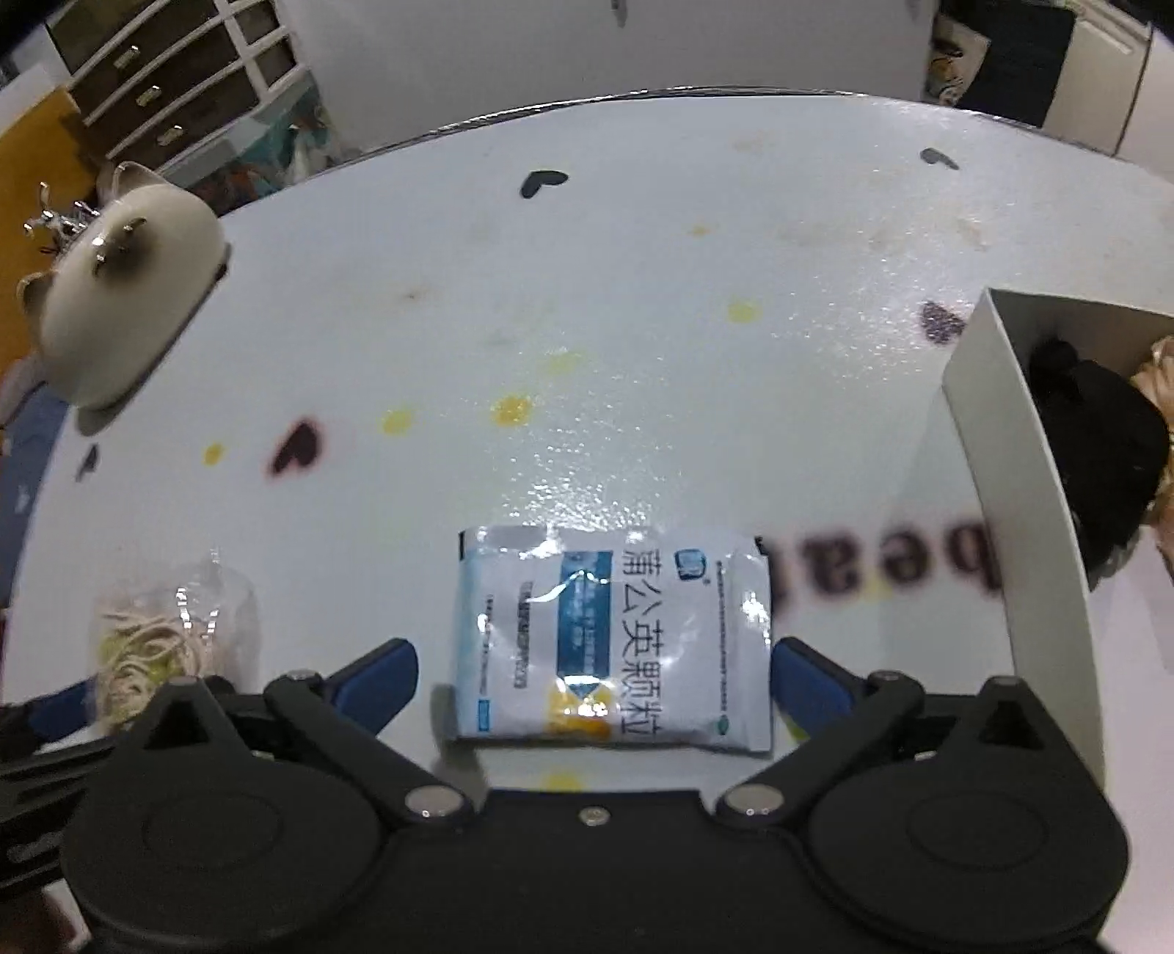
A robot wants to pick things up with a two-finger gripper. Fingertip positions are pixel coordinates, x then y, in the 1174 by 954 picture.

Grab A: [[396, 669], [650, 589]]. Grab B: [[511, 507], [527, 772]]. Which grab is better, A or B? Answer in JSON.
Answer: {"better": "B", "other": "finger_hits_object"}

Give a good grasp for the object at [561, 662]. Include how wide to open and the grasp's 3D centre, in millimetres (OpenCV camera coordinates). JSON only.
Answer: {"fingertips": [[609, 500], [611, 777]], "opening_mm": 87, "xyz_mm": [4, 37, 161]}

